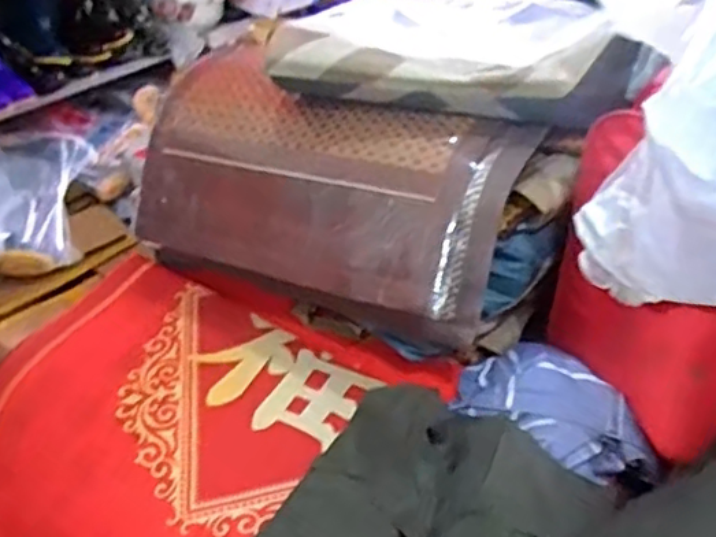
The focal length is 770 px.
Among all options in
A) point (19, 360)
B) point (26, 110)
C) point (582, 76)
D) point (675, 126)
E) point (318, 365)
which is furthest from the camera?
point (26, 110)

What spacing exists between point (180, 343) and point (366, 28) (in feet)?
1.76

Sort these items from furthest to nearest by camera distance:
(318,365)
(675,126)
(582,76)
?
(318,365) → (582,76) → (675,126)

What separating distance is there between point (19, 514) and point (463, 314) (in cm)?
59.7

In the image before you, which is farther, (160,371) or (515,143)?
(160,371)

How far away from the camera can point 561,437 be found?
2.710 ft

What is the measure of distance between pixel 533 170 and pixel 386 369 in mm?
312

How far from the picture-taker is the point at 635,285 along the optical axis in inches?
25.56

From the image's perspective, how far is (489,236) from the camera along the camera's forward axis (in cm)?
80.6

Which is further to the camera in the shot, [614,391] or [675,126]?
[614,391]

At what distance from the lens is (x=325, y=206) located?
909mm

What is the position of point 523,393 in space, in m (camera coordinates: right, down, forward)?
(0.187, 0.141, 0.863)

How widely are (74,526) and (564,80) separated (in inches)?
28.95

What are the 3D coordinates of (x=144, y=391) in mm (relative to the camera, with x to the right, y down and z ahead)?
(-266, 153, 959)

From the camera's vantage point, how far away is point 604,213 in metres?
0.66

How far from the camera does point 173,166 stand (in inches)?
41.02

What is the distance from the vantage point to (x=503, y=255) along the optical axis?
2.729 feet

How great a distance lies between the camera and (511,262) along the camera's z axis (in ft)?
2.75

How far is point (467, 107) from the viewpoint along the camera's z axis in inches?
33.10

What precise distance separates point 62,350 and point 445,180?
0.58 metres

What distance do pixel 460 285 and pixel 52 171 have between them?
60.83 inches

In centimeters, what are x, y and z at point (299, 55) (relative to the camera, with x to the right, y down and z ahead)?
(-6.6, -23.7, 85.6)

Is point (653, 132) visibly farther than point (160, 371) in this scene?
No
